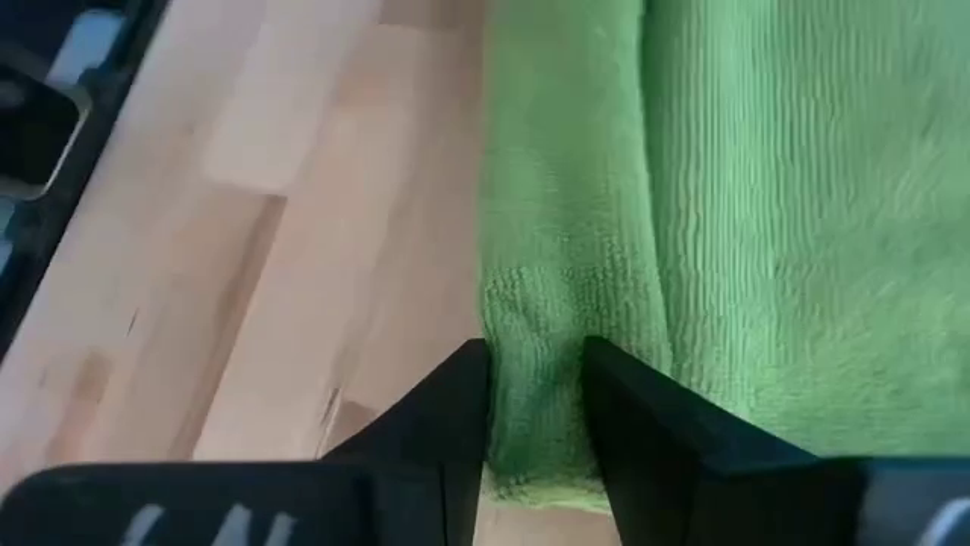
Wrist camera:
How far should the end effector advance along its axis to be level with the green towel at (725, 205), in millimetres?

18 millimetres.

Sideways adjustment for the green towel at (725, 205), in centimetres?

4.6 centimetres to the right.

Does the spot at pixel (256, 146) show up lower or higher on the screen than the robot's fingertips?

Higher.

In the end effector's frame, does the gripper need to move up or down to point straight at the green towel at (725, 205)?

Up.

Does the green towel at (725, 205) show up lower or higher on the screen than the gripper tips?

Higher.

